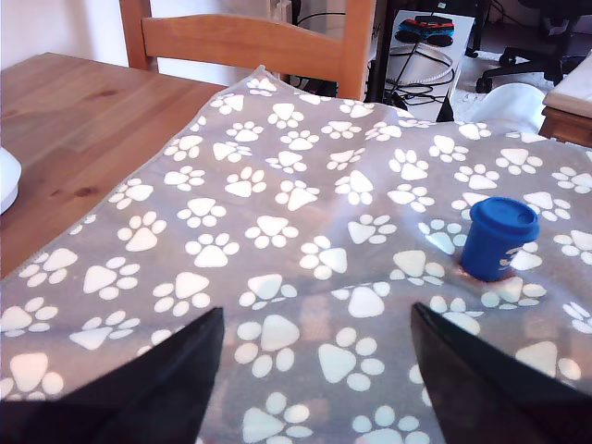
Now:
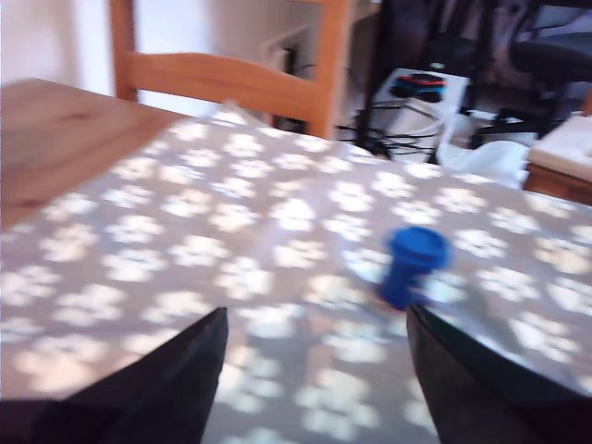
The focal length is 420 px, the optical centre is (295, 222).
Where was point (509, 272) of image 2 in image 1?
[582, 235]
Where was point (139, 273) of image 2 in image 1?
[216, 258]
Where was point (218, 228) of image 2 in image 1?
[281, 206]
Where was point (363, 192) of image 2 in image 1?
[420, 159]
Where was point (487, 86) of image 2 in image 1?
[490, 24]
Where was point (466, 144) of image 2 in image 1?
[473, 88]
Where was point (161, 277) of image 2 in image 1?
[239, 261]
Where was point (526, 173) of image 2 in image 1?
[543, 117]
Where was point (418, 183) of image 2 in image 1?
[472, 145]
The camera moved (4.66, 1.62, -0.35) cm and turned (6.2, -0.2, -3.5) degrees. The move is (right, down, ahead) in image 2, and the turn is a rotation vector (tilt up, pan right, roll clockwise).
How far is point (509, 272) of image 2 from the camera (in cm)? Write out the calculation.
Match in image 1: (582, 235)
Lens distortion: small
With the camera's turn undone = (582, 235) rotated by (-6.2, 0.2, 3.5) degrees = (585, 299)
Shift in x = 585 − 509 = 76 px
Pixels from centre = 585 − 295 = 290 px
Depth = (focal length × move right − pixels from centre × move ahead) ÷ shift = (420 × 4.66 − 290 × (-0.35)) ÷ 76 = (1957.2 − (-101.5)) ÷ 76 = 2058.7 ÷ 76 = 27.1 cm
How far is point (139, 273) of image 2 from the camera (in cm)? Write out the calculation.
Match in image 1: (216, 258)
Lens distortion: small
With the camera's turn undone = (216, 258) rotated by (-6.2, 0.2, 3.5) degrees = (213, 299)
Shift in x = 213 − 139 = 74 px
Pixels from centre = 213 − 295 = -82 px
Depth = (focal length × move right − pixels from centre × move ahead) ÷ shift = (420 × 4.66 − (-82) × (-0.35)) ÷ 74 = (1957.2 − 28.7) ÷ 74 = 1928.5 ÷ 74 = 26.1 cm
